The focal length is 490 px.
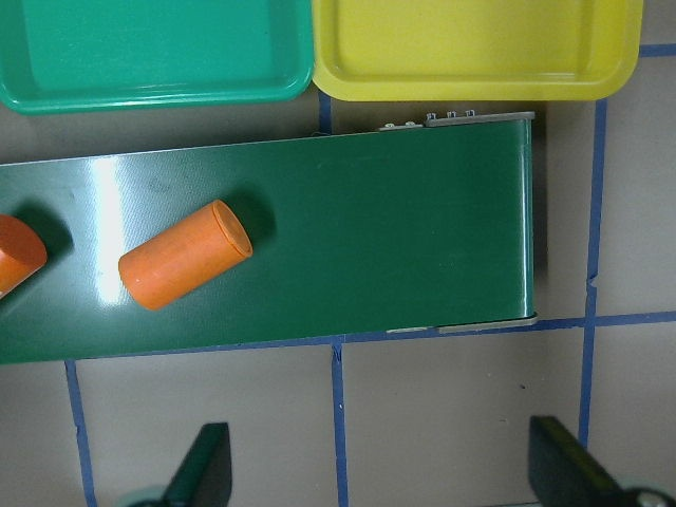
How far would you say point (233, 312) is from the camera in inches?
14.77

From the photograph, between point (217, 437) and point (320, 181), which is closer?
point (217, 437)

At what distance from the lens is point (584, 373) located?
0.472m

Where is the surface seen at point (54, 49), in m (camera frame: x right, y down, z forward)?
(-0.234, -0.162, 0.392)

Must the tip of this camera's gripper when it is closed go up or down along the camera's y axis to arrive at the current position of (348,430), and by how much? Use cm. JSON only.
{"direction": "down", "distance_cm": 11.5}

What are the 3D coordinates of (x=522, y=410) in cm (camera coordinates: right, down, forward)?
(17.4, 15.7, 47.7)

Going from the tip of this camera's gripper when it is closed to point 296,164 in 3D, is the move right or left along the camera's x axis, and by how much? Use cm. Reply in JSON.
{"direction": "left", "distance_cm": 4.6}

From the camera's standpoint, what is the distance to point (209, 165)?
0.354 m

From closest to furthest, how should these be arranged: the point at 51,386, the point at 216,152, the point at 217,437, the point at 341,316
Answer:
the point at 217,437
the point at 216,152
the point at 341,316
the point at 51,386

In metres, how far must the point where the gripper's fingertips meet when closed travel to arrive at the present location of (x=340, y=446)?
0.343

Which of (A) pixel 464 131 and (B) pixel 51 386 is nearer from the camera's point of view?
(A) pixel 464 131

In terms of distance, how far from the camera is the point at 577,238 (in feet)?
1.456

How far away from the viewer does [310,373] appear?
1.506 ft

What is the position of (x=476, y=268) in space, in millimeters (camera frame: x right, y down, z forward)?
(102, 14, 374)

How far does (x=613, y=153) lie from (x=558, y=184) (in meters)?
0.054

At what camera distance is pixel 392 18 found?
1.307 feet

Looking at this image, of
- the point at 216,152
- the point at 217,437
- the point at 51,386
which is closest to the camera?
the point at 217,437

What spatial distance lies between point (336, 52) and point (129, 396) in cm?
36.2

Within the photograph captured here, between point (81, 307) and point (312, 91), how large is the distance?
9.86 inches

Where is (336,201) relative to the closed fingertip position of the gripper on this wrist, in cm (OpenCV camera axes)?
(-1.7, -9.6, 20.2)

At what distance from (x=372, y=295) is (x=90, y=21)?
31.3 cm

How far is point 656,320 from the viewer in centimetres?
46.4

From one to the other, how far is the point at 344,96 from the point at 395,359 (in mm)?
241

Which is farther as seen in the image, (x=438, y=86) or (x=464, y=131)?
(x=438, y=86)

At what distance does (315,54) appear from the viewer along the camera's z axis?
37.6 cm

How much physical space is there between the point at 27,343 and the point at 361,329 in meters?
0.256

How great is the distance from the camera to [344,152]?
1.164 ft
